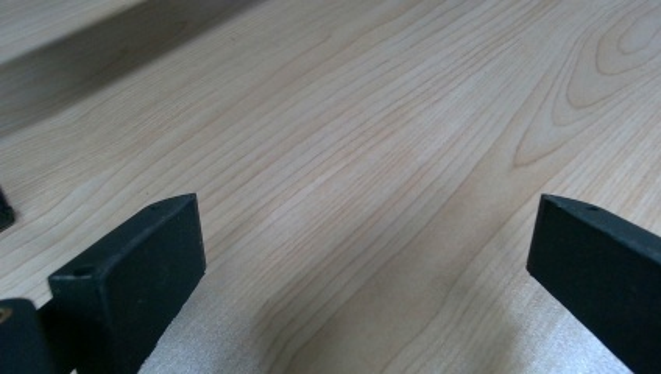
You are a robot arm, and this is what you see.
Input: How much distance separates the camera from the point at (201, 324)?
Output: approximately 117 mm
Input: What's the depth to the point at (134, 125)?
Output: approximately 174 mm
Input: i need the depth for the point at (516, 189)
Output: approximately 136 mm
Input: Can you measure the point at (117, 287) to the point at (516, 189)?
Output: approximately 138 mm
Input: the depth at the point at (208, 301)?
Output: approximately 121 mm
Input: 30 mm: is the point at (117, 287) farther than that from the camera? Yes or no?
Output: yes
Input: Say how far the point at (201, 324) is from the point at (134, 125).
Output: approximately 114 mm
